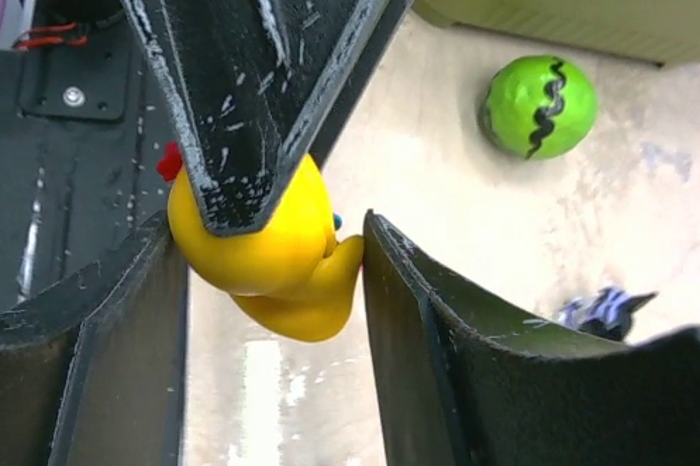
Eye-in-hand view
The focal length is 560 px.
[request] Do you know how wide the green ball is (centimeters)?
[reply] 8.1 cm
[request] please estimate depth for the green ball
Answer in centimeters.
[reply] 40.5 cm
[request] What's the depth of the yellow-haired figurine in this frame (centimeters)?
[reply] 12.4 cm
